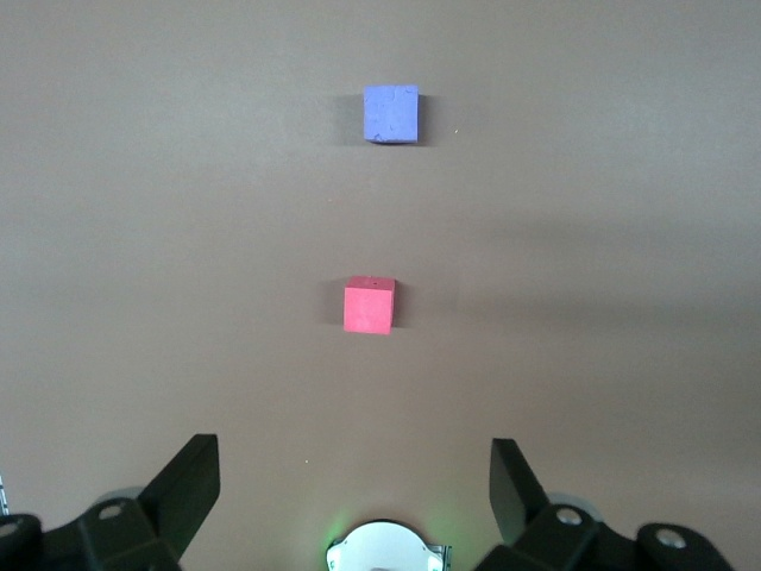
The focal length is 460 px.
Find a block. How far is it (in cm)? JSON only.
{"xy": [389, 104], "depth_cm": 52.1}
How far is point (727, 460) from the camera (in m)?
0.67
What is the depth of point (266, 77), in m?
0.58
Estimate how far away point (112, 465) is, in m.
0.75
